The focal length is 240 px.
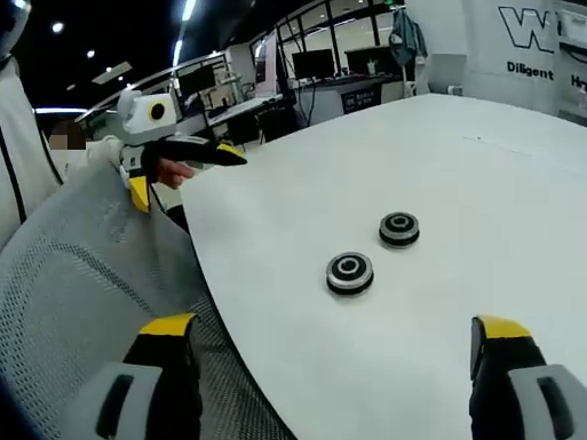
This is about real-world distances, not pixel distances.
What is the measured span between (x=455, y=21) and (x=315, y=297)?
2.69 meters

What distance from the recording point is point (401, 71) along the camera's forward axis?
2084mm

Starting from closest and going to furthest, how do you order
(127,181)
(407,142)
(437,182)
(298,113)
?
(127,181)
(437,182)
(407,142)
(298,113)

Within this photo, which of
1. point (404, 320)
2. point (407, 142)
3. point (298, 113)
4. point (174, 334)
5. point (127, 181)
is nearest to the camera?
point (174, 334)

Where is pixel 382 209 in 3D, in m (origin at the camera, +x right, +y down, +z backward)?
(0.113, -0.013, -0.294)

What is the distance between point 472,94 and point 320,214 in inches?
50.74

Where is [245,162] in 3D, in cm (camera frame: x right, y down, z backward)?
(-6.8, -7.8, -32.7)

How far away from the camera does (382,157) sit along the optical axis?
0.42 meters

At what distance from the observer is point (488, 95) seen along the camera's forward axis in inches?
32.57

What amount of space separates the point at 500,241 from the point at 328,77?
9.948ft

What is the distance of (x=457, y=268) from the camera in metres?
0.19

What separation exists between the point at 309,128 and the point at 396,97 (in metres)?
2.09

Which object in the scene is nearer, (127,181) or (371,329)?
(371,329)

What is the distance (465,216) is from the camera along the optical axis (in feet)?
0.78

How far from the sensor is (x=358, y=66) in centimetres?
276.4

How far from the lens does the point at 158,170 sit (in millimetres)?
319

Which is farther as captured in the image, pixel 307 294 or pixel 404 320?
pixel 307 294

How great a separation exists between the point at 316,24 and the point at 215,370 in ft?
17.11

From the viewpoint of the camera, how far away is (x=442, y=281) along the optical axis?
18.3 cm

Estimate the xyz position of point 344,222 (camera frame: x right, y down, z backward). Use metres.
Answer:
(0.063, 0.003, -0.293)

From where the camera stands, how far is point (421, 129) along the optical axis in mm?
508

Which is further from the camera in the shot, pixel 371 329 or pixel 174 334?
pixel 371 329

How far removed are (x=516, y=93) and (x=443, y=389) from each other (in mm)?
1381
